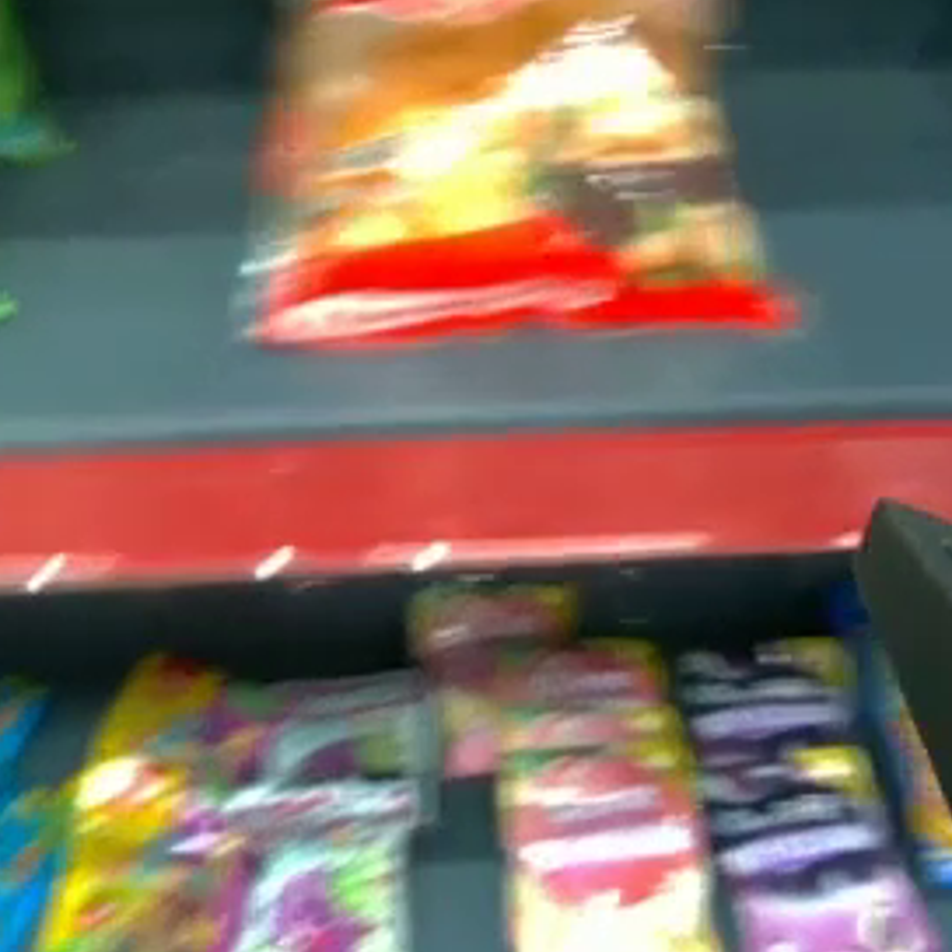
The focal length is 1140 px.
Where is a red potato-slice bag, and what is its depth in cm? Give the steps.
Position in the image: (498, 180)
Edge pixels: (267, 141), (726, 141)
Span in the image = 726 - 267 = 459 px
True span ≈ 15.9 cm
Depth = focal length * true span / span in the image = 1140 * 15.9 / 459 = 39.5 cm
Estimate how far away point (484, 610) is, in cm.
81.3
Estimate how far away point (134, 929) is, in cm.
65.9
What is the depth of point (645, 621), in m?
0.83
